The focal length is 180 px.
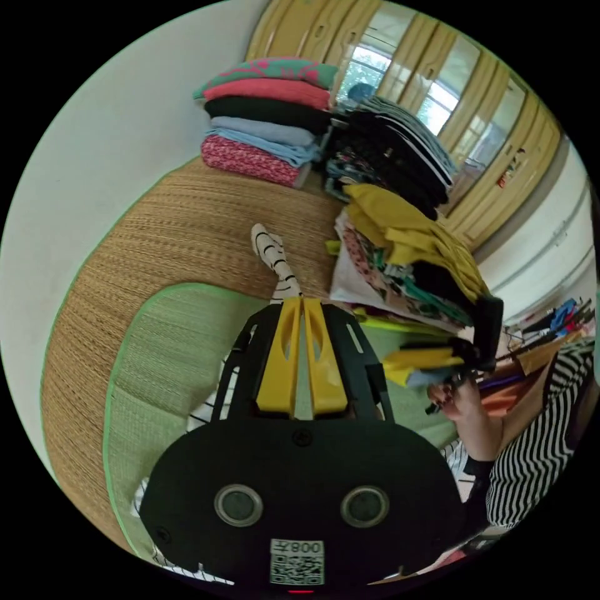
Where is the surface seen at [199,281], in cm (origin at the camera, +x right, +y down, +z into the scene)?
(-20.5, -4.8, 31.6)

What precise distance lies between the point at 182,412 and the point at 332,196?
742 mm

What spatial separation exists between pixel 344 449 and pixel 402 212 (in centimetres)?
34.5

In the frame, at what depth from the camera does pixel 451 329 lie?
378mm

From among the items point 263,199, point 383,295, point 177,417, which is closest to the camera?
point 177,417

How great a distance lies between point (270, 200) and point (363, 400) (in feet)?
1.82

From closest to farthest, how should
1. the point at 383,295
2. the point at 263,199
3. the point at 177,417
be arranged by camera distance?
the point at 177,417 < the point at 383,295 < the point at 263,199

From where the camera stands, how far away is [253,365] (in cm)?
7.6

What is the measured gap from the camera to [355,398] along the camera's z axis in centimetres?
6.3

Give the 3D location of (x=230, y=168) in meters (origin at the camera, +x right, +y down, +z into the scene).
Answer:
(-0.251, -0.480, 0.474)

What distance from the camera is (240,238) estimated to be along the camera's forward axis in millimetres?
385

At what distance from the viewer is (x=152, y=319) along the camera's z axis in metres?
0.25

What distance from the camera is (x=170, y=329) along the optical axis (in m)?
0.26

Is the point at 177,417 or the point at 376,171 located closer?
the point at 177,417

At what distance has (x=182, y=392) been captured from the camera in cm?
22.4

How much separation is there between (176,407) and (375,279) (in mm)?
431

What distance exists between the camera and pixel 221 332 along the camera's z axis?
0.944 ft

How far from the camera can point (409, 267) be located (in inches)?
10.08

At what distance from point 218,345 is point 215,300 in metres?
0.09

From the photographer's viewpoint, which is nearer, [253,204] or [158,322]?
[158,322]

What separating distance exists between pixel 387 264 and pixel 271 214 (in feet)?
1.10

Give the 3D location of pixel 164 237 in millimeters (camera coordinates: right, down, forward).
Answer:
(-333, -164, 329)

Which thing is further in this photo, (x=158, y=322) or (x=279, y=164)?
(x=279, y=164)
